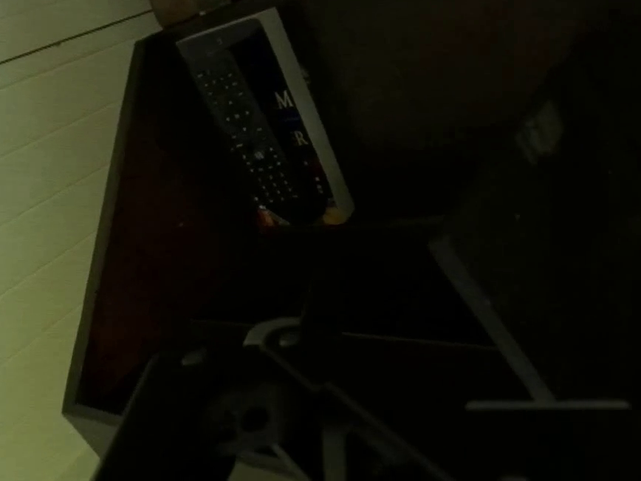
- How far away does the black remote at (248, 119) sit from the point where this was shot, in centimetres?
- ~45.3 cm
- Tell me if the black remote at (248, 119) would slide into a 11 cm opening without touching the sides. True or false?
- True
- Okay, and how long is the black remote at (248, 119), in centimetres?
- ~18.5 cm
